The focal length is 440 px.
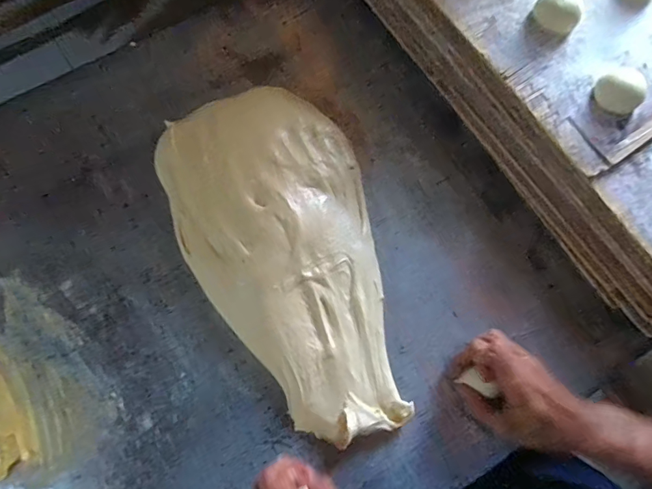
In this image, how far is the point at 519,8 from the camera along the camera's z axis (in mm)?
459

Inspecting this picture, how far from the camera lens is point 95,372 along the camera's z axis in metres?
0.439

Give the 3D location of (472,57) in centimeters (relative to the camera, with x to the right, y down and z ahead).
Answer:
(15.6, -19.9, 46.4)

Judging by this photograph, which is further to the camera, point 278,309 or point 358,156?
point 358,156

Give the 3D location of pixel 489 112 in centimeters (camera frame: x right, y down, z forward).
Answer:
(18.0, -14.6, 48.3)

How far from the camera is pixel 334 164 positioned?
0.482 m

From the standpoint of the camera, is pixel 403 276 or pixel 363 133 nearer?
pixel 403 276

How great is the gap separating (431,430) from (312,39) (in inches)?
19.37

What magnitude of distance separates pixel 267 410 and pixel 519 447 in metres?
0.255

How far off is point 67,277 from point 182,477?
23.8 centimetres

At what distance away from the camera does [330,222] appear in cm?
46.3

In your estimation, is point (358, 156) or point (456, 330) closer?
point (456, 330)

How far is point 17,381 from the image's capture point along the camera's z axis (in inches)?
17.03

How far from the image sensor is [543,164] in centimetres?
45.7

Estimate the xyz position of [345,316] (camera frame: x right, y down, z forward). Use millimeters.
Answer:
(20, 74, 447)

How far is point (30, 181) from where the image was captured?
0.500 metres

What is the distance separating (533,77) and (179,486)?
20.90 inches

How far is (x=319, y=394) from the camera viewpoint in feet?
1.409

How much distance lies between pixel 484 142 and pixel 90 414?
1.682ft

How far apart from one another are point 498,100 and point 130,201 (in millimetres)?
419

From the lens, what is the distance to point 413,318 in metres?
0.473
